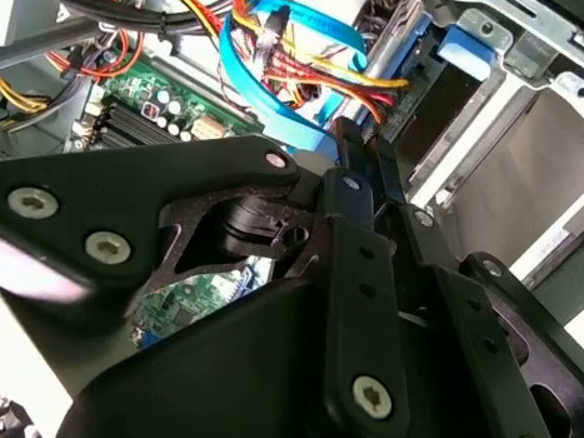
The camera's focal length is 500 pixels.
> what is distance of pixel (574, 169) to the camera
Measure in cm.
19.2
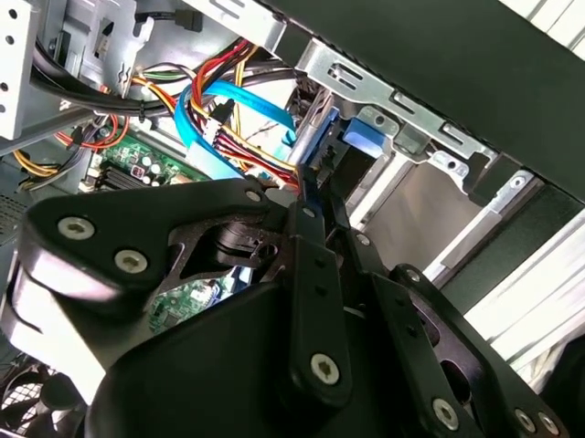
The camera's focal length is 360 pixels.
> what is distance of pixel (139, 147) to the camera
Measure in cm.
31.2
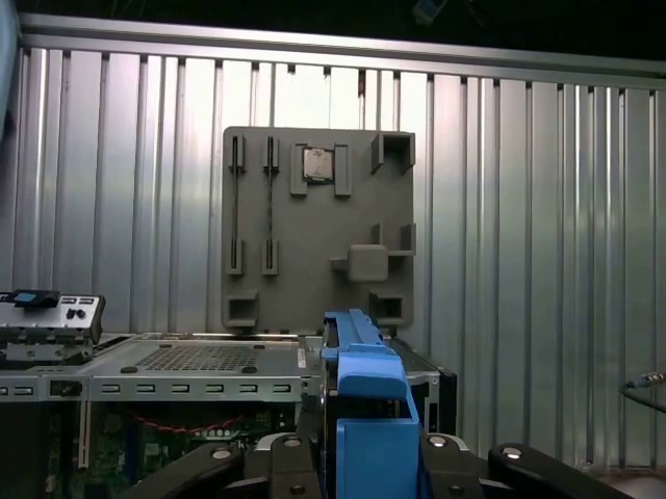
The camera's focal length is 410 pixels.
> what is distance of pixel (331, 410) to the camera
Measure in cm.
11.3
